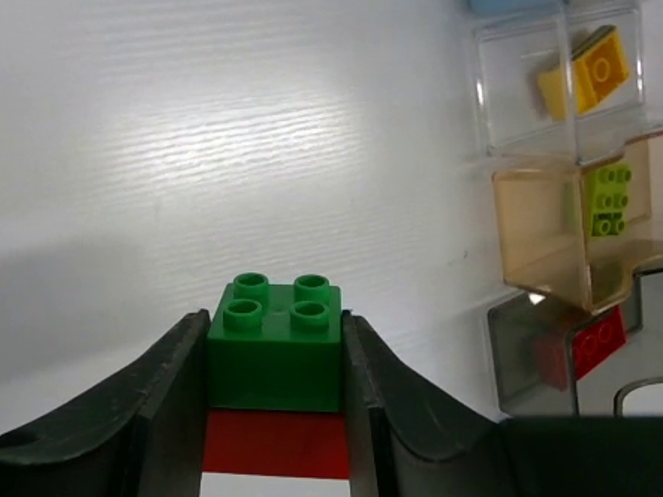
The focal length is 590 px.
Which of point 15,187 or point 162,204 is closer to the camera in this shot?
point 15,187

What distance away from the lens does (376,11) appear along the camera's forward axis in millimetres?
299

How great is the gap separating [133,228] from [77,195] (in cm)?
2.7

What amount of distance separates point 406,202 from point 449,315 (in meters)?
0.076

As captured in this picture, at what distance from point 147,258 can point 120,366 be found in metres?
0.050

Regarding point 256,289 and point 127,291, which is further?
point 127,291

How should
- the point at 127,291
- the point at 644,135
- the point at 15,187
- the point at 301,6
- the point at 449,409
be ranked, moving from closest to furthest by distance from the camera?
the point at 449,409
the point at 15,187
the point at 127,291
the point at 301,6
the point at 644,135

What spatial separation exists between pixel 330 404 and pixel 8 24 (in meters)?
0.193

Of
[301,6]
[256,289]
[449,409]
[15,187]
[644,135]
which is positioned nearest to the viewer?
[449,409]

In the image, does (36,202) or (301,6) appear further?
(301,6)

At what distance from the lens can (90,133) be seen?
0.239 m

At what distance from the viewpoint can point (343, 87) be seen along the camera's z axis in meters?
0.296

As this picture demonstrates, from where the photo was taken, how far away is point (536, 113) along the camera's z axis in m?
0.364

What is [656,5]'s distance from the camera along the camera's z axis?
40.0 cm

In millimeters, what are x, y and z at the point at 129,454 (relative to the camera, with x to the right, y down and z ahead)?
(-26, 26, 74)

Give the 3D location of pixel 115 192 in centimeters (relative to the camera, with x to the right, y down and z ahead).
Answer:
(-9.3, -2.4, 24.7)

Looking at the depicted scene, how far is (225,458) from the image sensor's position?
14.2 cm

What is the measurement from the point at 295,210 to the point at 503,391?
0.186 metres

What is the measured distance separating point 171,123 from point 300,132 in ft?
0.208

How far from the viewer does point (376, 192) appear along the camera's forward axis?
31.4 cm

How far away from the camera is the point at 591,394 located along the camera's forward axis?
15.14 inches

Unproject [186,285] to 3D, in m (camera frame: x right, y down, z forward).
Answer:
(-0.067, 0.017, 0.268)

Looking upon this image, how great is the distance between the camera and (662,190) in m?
0.427
